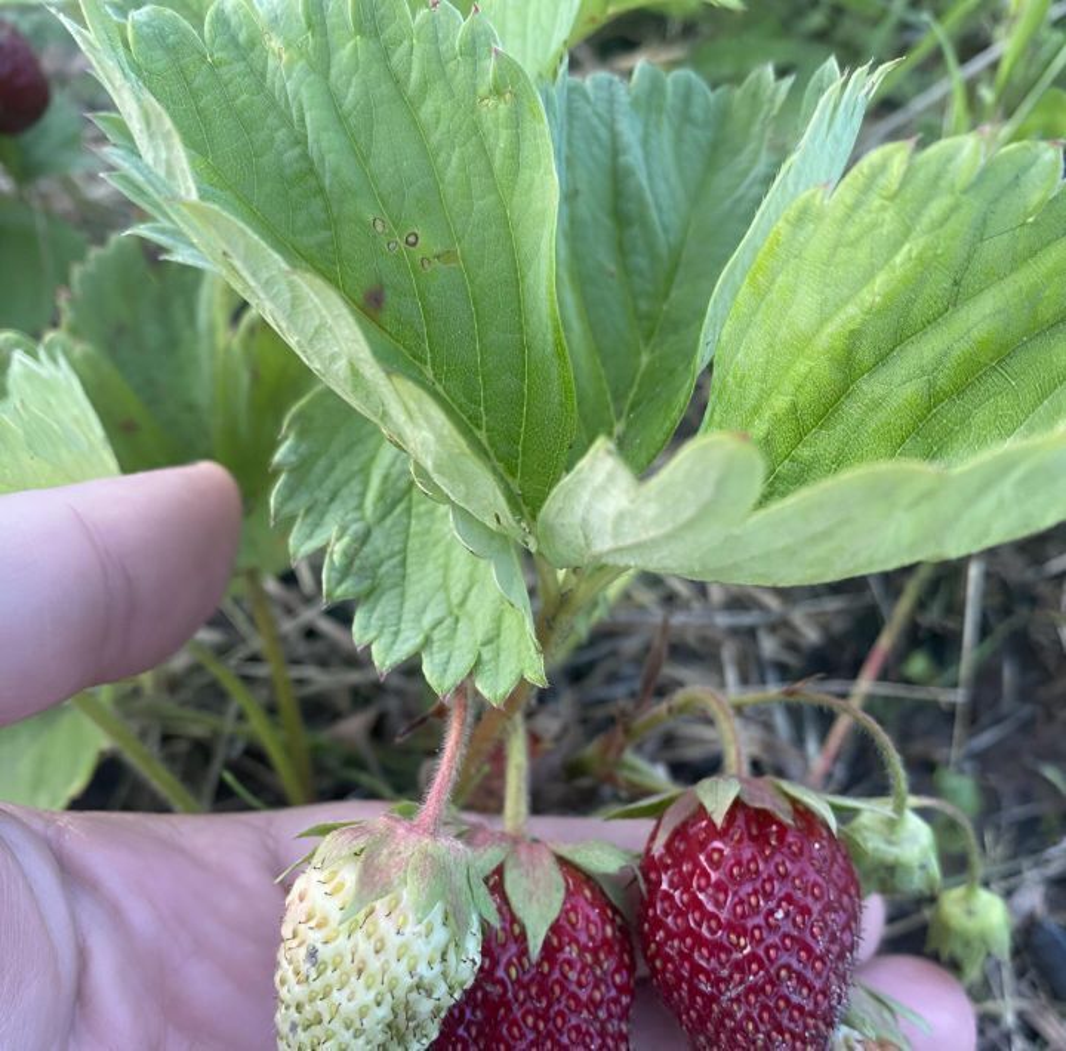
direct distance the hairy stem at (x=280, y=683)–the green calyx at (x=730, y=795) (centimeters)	8.2
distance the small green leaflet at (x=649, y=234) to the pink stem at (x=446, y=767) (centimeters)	6.5
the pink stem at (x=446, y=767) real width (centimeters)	0.2
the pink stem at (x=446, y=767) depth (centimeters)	16.5
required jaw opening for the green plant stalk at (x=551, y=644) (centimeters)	0.4
